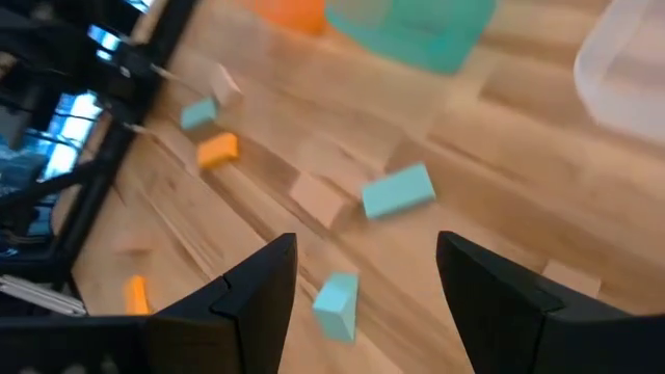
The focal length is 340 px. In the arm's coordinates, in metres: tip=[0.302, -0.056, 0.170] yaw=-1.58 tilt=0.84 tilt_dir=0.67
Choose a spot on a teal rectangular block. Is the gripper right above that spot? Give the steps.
Teal rectangular block: at (397, 192)
Where the gripper would land: (491, 263)
Gap right in the image ≈ -0.067 m
Gap up in the image ≈ 0.060 m
Image right, in the arm's axes = (cos(yaw), sin(yaw)) = (cos(-1.58), sin(-1.58)) = (-0.009, -1.000)
Image up, in the arm's axes = (-sin(yaw), cos(yaw)) = (1.000, -0.009)
Move = gap right * image right + gap up * image up = -0.067 * (-0.009, -1.000) + 0.060 * (1.000, -0.009) = (0.061, 0.066) m
Target = tip + move = (0.302, -0.056) + (0.061, 0.066) = (0.363, 0.010) m
Length of the move = sqrt(0.061^2 + 0.066^2) = 0.090 m
Lined up (within 0.02 m)? 0.090 >= 0.02, so no
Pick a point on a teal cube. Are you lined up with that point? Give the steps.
Teal cube: at (335, 304)
Where the gripper would land: (491, 263)
Gap right in the image ≈ -0.125 m
Gap up in the image ≈ -0.034 m
Image right, in the arm's axes = (cos(yaw), sin(yaw)) = (cos(-1.58), sin(-1.58)) = (-0.009, -1.000)
Image up, in the arm's axes = (-sin(yaw), cos(yaw)) = (1.000, -0.009)
Move = gap right * image right + gap up * image up = -0.125 * (-0.009, -1.000) + (-0.034) * (1.000, -0.009) = (-0.033, 0.125) m
Target = tip + move = (0.302, -0.056) + (-0.033, 0.125) = (0.269, 0.069) m
Length of the move = sqrt((-0.033)^2 + 0.125^2) = 0.129 m
Lined up (within 0.02 m)? 0.129 >= 0.02, so no
